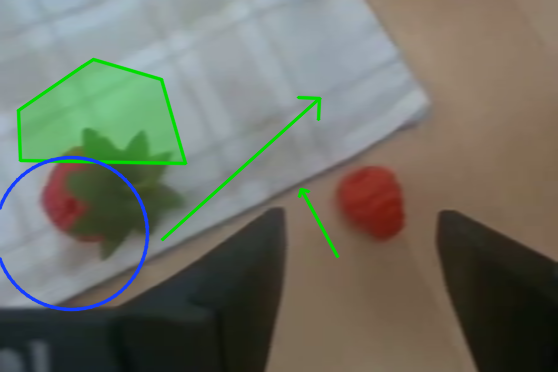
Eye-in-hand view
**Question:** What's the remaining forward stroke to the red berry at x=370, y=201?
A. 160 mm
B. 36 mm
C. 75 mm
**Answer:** B

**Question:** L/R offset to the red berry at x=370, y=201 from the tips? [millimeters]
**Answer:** 7 mm to the right

